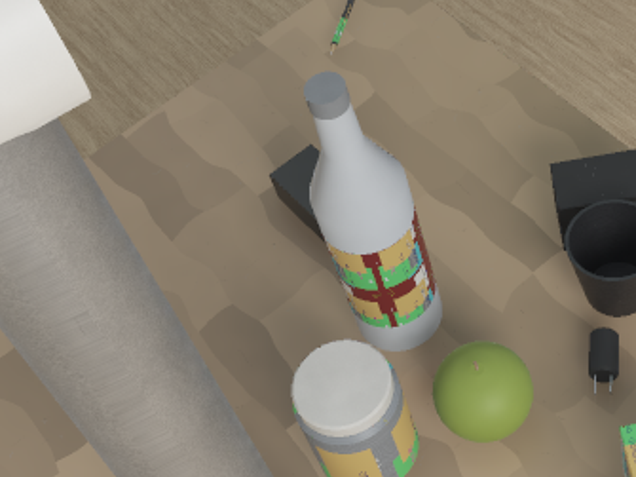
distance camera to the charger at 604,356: 105 cm
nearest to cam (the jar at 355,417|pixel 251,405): the jar at 355,417
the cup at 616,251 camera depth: 111 cm
